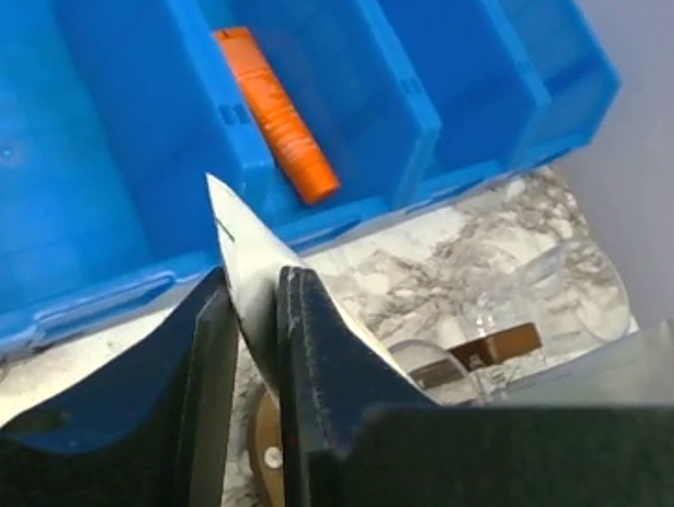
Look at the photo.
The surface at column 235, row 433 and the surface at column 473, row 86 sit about 34.5cm from each other.
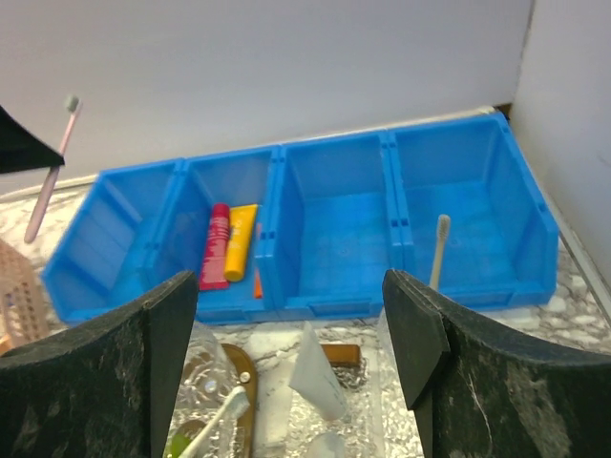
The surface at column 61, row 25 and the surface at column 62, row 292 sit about 41.6cm from each other.
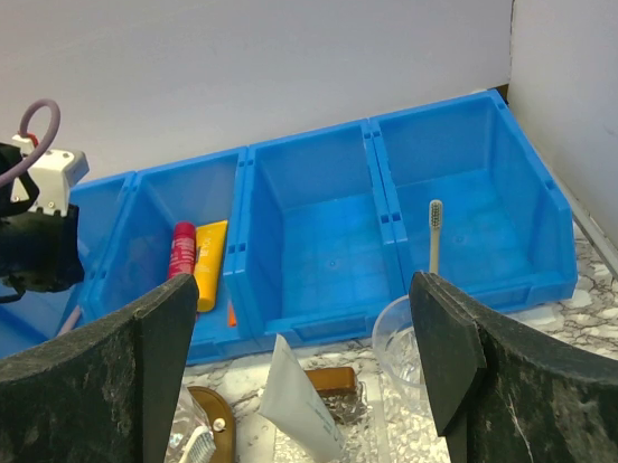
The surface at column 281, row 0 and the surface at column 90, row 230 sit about 42.3cm from each other.
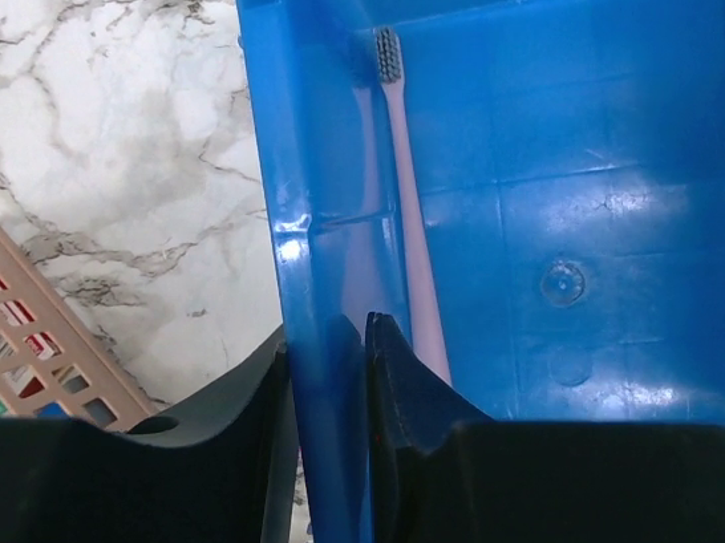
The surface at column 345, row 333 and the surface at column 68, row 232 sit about 19.4cm from each other.
